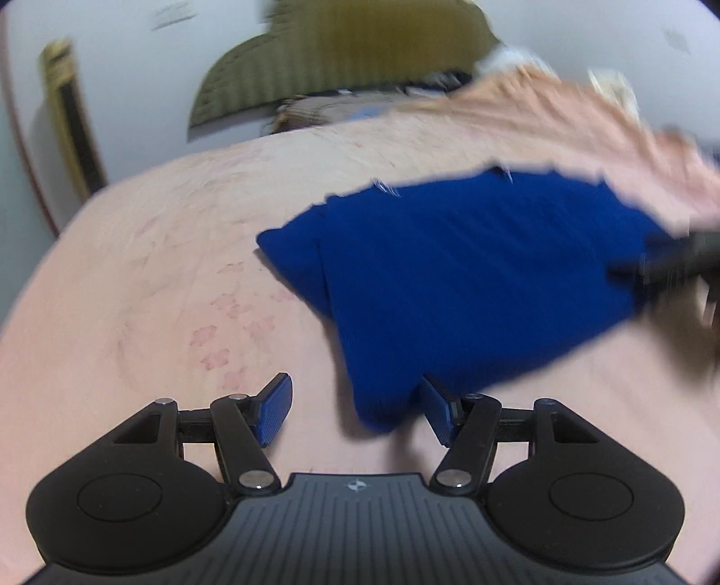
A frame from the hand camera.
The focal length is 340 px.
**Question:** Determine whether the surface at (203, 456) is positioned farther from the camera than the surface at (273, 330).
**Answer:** nope

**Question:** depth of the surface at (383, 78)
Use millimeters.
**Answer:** It's about 1416 millimetres away.

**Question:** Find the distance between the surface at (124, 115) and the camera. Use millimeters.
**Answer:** Estimated at 954 millimetres.

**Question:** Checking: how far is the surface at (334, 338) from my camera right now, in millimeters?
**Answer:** Maybe 222 millimetres.

